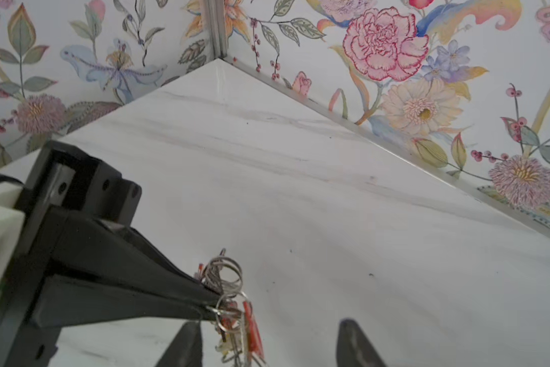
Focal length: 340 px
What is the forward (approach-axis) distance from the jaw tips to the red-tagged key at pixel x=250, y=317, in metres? 0.057
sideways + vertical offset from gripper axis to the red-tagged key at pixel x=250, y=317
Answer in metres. 0.007 to the left, 0.065 down
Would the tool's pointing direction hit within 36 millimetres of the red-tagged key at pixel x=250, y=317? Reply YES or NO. NO
